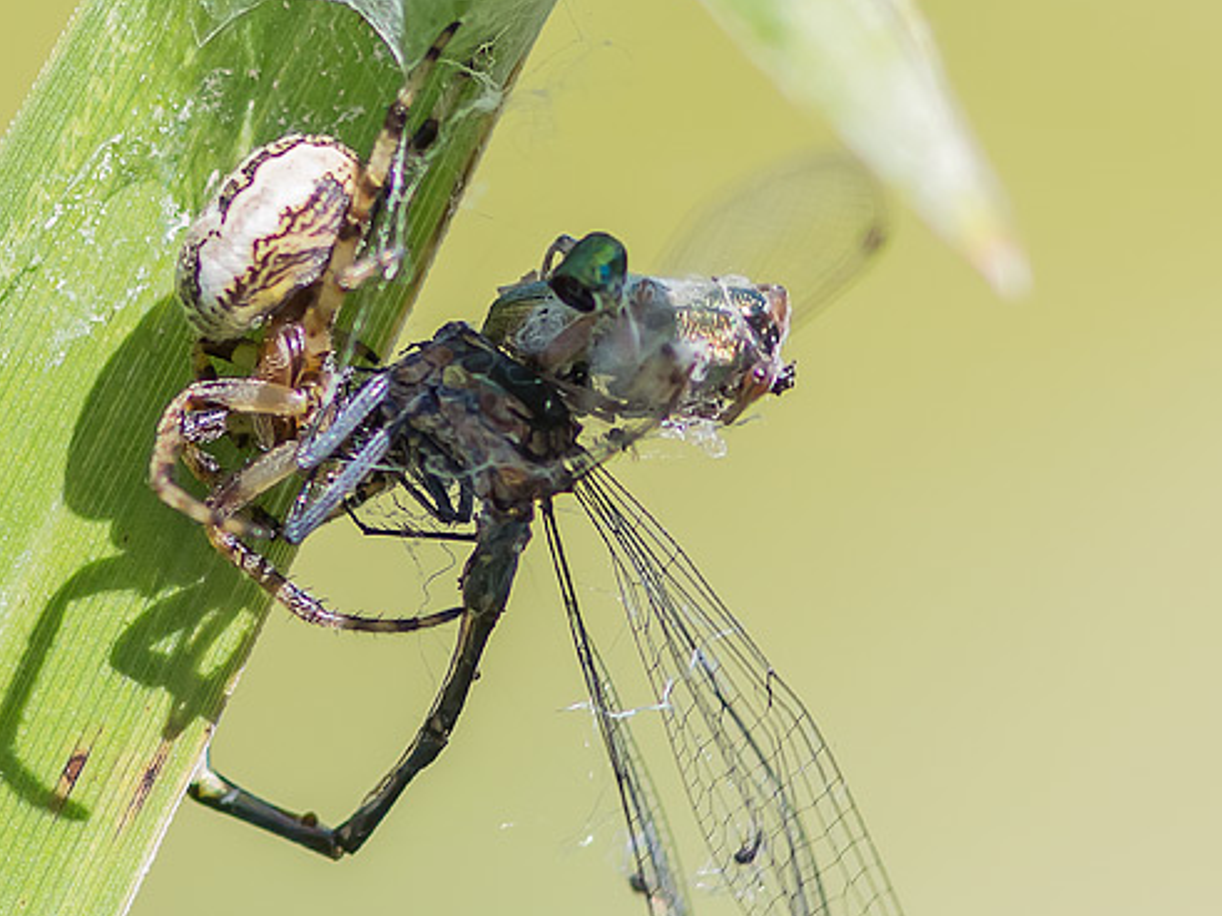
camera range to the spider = 2.0 inches
